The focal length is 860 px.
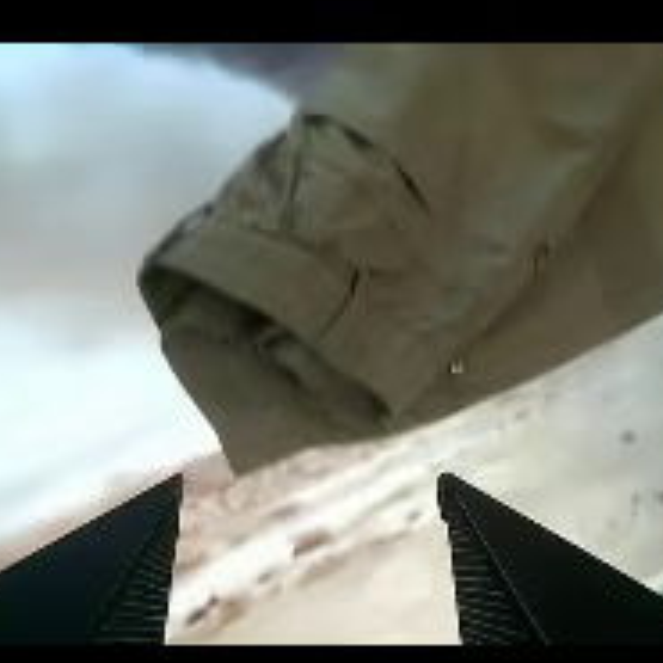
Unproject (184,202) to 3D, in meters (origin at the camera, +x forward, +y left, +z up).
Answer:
(0.438, 0.075, 0.066)

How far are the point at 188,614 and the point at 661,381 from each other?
270 mm

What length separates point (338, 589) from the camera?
0.399m

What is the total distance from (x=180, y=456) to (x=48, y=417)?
6.5cm

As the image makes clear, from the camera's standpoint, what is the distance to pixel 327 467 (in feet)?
1.357

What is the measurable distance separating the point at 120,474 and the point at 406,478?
137mm

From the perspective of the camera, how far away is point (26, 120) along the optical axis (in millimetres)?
422

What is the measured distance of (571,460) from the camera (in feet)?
1.438

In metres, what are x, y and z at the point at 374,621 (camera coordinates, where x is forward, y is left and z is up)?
(0.398, -0.020, -0.135)

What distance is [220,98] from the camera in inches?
18.25

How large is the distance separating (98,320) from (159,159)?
9.2 centimetres

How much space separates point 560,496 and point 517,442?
34 millimetres

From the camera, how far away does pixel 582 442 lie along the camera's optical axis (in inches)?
17.41

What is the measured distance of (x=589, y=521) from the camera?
43.2 cm

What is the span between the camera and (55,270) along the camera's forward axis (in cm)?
41.7

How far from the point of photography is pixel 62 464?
39.3cm

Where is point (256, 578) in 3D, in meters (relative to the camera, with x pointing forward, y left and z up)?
(0.393, 0.035, -0.114)

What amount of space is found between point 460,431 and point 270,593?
12.2cm
